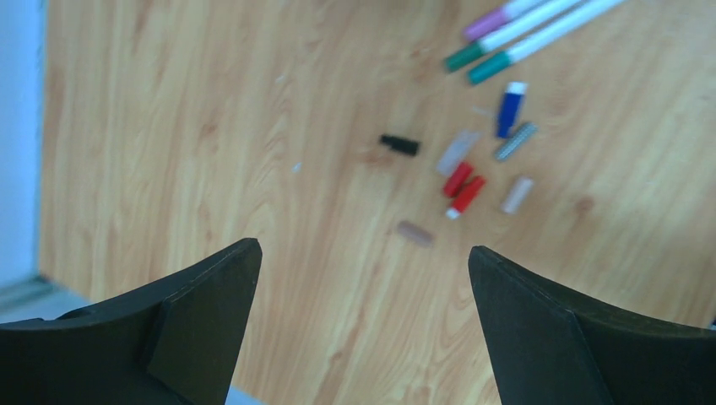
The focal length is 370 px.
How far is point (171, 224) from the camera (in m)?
0.42
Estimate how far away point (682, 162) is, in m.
0.25
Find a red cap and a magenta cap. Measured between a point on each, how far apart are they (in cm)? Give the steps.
Red cap: pixel (451, 189), depth ~ 29.9 cm
Magenta cap: pixel (493, 20), depth ~ 26.4 cm
Offset in the image plane ~ 12.4 cm
Depth offset = 29.9 - 26.4 = 3.5 cm
Straight-line distance = sqrt(offset in the image plane**2 + depth offset**2) = sqrt(12.4**2 + 3.5**2) = 12.9 cm
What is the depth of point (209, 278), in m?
0.10
